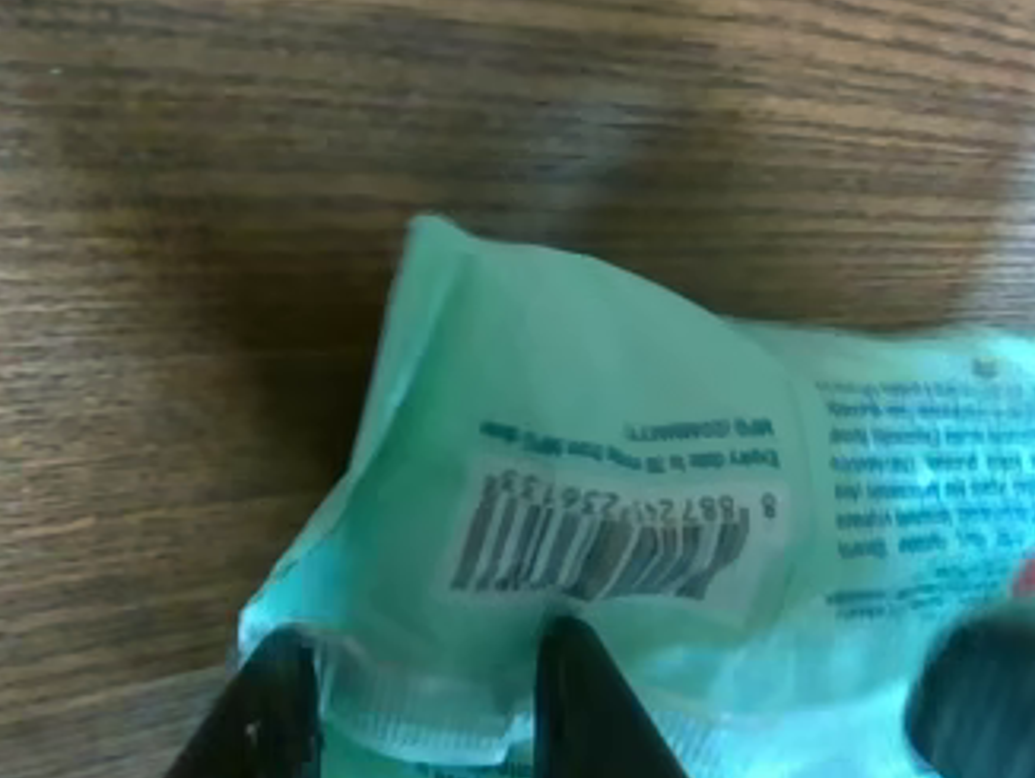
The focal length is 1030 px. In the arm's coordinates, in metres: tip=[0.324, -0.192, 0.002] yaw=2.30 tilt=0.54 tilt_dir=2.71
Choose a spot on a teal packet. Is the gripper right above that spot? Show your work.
Teal packet: at (763, 490)
Spot straight below the gripper: (421, 684)
Error right in the image ≈ 0.032 m
Error up in the image ≈ 0.016 m
Image right, in the arm's axes = (cos(yaw), sin(yaw)) = (cos(2.30), sin(2.30)) = (-0.666, 0.746)
Image up, in the arm's axes = (-sin(yaw), cos(yaw)) = (-0.746, -0.666)
Move = error right * image right + error up * image up = 0.032 * (-0.666, 0.746) + 0.016 * (-0.746, -0.666) = (-0.033, 0.013) m
Goal = tip + move = (0.324, -0.192) + (-0.033, 0.013) = (0.291, -0.179) m
Length of the move = sqrt((-0.033)^2 + 0.013^2) = 0.035 m
Lined up (within 0.02 m)? 0.035 >= 0.02, so no
